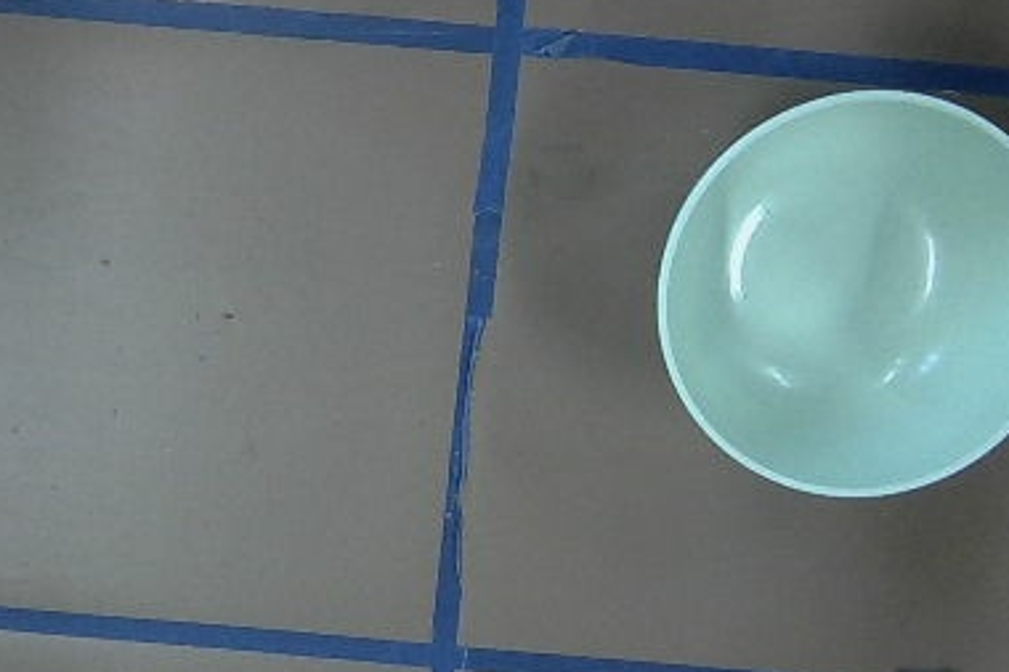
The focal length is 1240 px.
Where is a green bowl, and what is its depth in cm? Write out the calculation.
Position in the image: (869, 261)
Endpoints: (866, 91), (866, 495)
Span in the image = 495 - 91 = 404 px
Real span ≈ 13.5 cm
Distance from the camera = focal length × real span / span in the image = 1240 × 13.5 / 404 = 41.4 cm
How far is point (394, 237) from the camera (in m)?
0.459
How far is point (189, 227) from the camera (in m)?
0.460
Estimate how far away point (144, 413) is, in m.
0.473
